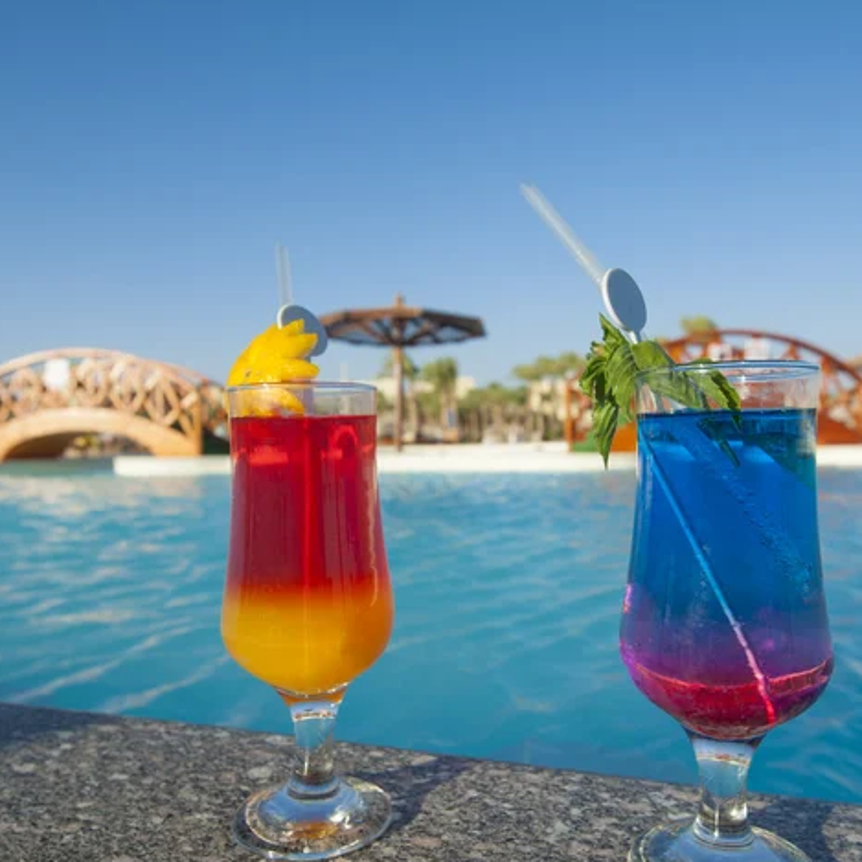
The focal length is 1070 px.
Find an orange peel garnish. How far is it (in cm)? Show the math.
Location: (274, 370)
Edges: (247, 414), (302, 320)
Span in pixels = sqrt((302 - 247)**2 + (414 - 320)**2) = 109 px
Real span ~ 4.4 cm
Depth = focal length * real span / span in pixels = 1070 * 4.4 / 109 = 43.2 cm
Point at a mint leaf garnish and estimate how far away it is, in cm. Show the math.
Location: (658, 379)
Edges: (583, 374), (739, 403)
Span in pixels = sqrt((739 - 583)**2 + (403 - 374)**2) = 159 px
Real span ~ 5.4 cm
Depth = focal length * real span / span in pixels = 1070 * 5.4 / 159 = 36.3 cm
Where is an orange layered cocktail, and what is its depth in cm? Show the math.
Location: (304, 579)
Edges: (298, 309), (315, 855)
Span in pixels = sqrt((315 - 298)**2 + (855 - 309)**2) = 546 px
Real span ~ 21.5 cm
Depth = focal length * real span / span in pixels = 1070 * 21.5 / 546 = 42.1 cm
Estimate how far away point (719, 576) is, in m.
0.349
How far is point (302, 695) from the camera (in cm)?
41.8
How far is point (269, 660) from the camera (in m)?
0.410
